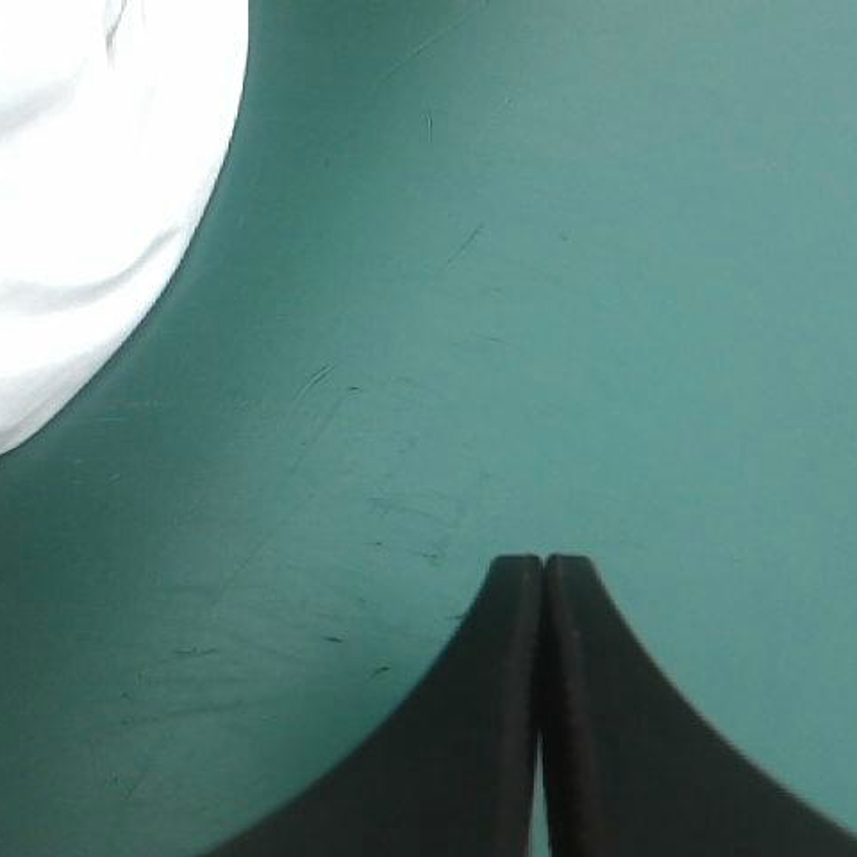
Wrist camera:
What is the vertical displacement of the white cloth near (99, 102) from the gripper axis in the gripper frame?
up by 2.2 inches
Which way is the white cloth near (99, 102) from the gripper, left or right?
left
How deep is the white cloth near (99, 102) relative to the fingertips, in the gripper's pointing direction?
9.4 inches
